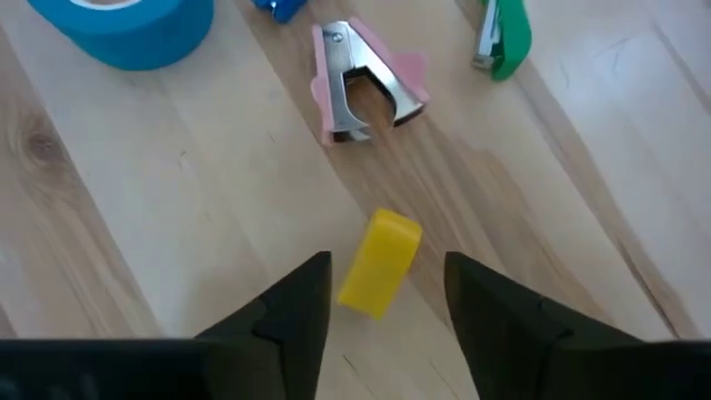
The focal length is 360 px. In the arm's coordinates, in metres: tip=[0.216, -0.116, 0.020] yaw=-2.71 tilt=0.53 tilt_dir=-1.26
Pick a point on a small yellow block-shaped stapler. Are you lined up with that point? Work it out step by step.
Small yellow block-shaped stapler: at (379, 261)
Going straight down, the gripper lands at: (384, 266)
Offset right in the image ≈ -0.002 m
Offset up in the image ≈ 0.002 m
Image right, in the arm's axes = (cos(yaw), sin(yaw)) = (cos(-2.71), sin(-2.71)) = (-0.908, -0.418)
Image up, in the arm's axes = (-sin(yaw), cos(yaw)) = (0.418, -0.908)
Move = offset right × image right + offset up × image up = -0.002 × (-0.908, -0.418) + 0.002 × (0.418, -0.908) = (0.003, -0.001) m
Target = tip + move = (0.216, -0.116) + (0.003, -0.001) = (0.219, -0.117) m
Distance to move = √(0.003² + (-0.001)²) = 0.003 m
Lined up (within 0.02 m)? 0.003 < 0.02, so yes
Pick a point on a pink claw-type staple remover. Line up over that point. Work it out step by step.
Pink claw-type staple remover: at (338, 67)
Going straight down, the gripper lands at: (384, 266)
Offset right in the image ≈ -0.017 m
Offset up in the image ≈ 0.077 m
Image right, in the arm's axes = (cos(yaw), sin(yaw)) = (cos(-2.71), sin(-2.71)) = (-0.908, -0.418)
Image up, in the arm's axes = (-sin(yaw), cos(yaw)) = (0.418, -0.908)
Move = offset right × image right + offset up × image up = -0.017 × (-0.908, -0.418) + 0.077 × (0.418, -0.908) = (0.048, -0.063) m
Target = tip + move = (0.216, -0.116) + (0.048, -0.063) = (0.264, -0.179) m
Distance to move = √(0.048² + (-0.063)²) = 0.079 m
Already lined up (within 0.02 m)? 0.079 ≥ 0.02, so no
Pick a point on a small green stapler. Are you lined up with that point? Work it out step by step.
Small green stapler: at (502, 36)
Going straight down, the gripper lands at: (384, 266)
Offset right in the image ≈ 0.051 m
Offset up in the image ≈ 0.094 m
Image right, in the arm's axes = (cos(yaw), sin(yaw)) = (cos(-2.71), sin(-2.71)) = (-0.908, -0.418)
Image up, in the arm's axes = (-sin(yaw), cos(yaw)) = (0.418, -0.908)
Move = offset right × image right + offset up × image up = 0.051 × (-0.908, -0.418) + 0.094 × (0.418, -0.908) = (-0.007, -0.107) m
Target = tip + move = (0.216, -0.116) + (-0.007, -0.107) = (0.209, -0.223) m
Distance to move = √((-0.007)² + (-0.107)²) = 0.107 m
Lined up (within 0.02 m)? 0.107 ≥ 0.02, so no
